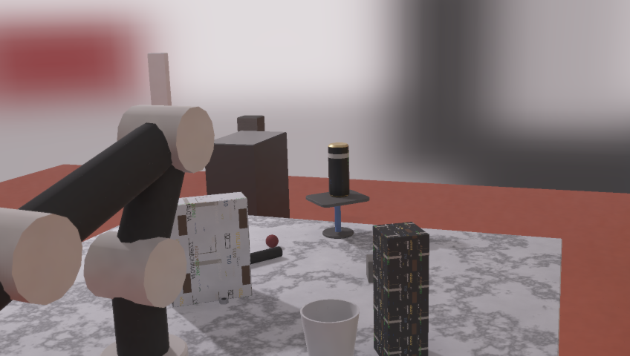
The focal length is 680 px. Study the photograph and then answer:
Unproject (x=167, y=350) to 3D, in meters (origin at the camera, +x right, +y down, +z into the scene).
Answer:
(-0.230, 0.269, 1.058)

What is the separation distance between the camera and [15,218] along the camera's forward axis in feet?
2.492

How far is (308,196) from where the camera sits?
1.742 m

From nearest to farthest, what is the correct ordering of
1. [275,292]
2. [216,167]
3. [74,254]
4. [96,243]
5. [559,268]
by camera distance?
[74,254]
[96,243]
[275,292]
[559,268]
[216,167]

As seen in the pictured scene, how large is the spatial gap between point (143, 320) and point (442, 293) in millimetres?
608

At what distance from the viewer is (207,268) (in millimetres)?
1322

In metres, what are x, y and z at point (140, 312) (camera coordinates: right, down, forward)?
(-0.261, 0.201, 1.012)

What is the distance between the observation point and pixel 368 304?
1.305 m

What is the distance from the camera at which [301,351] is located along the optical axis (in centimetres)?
112.1

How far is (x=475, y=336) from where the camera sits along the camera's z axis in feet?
3.805

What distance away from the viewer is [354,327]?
102.5cm

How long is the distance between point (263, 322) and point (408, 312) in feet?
1.018

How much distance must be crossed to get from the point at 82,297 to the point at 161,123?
533 millimetres

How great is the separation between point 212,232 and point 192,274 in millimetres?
91

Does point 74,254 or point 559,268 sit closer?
point 74,254

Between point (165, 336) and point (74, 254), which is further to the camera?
point (165, 336)

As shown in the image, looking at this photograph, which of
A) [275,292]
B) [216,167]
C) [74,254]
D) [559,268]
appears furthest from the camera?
[216,167]

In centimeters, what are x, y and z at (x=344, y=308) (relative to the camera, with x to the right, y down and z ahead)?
(4.7, 20.7, 108.1)

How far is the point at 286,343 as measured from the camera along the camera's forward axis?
1152 mm

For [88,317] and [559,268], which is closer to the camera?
[88,317]

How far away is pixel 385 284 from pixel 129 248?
386 millimetres

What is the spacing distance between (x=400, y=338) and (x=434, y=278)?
397 mm

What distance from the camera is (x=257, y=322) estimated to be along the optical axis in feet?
4.056
